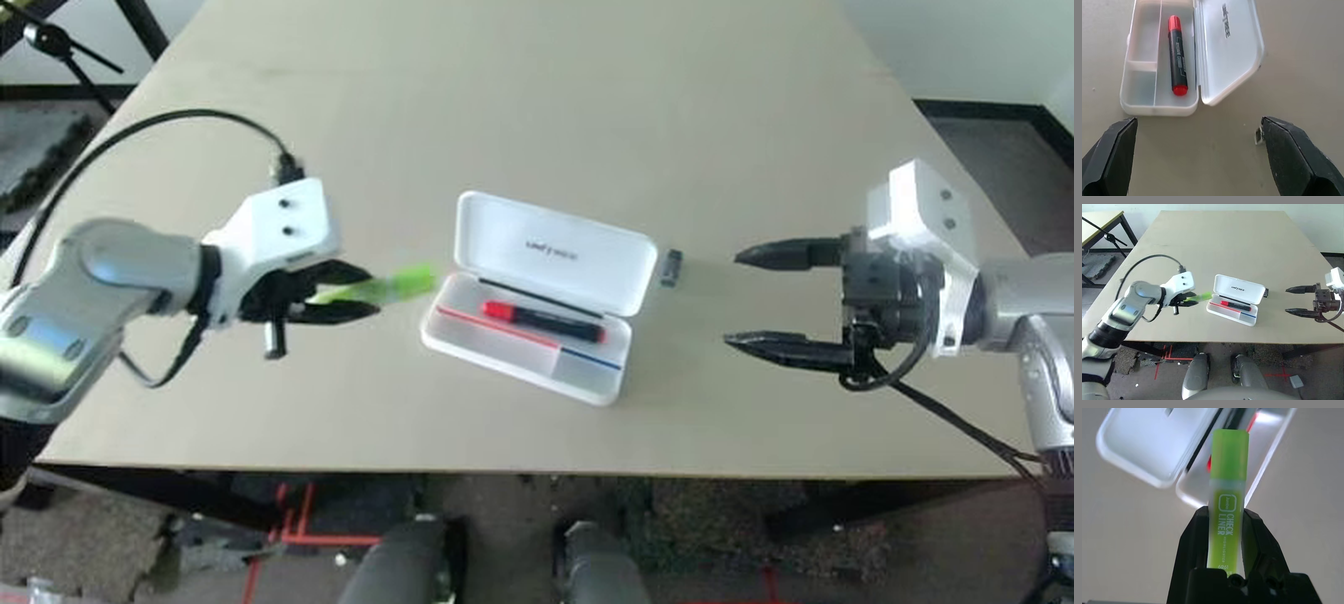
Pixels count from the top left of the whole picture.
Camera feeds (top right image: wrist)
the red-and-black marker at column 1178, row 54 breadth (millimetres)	17
